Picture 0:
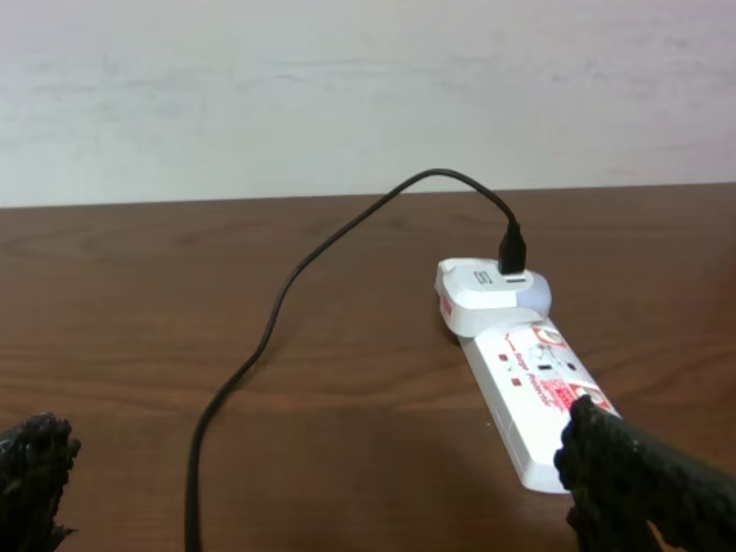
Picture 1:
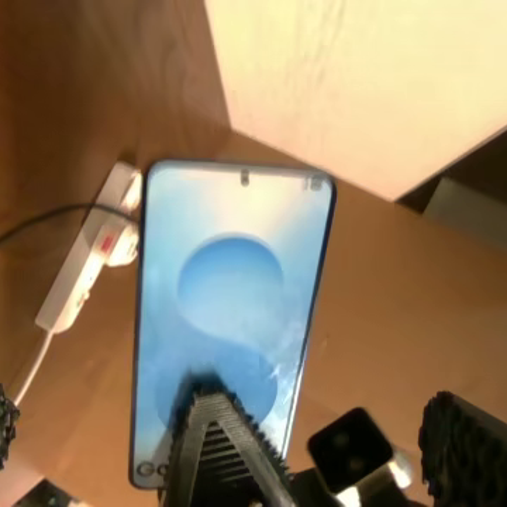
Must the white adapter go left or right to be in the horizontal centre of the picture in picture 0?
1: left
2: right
1
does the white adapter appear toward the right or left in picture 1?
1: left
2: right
1
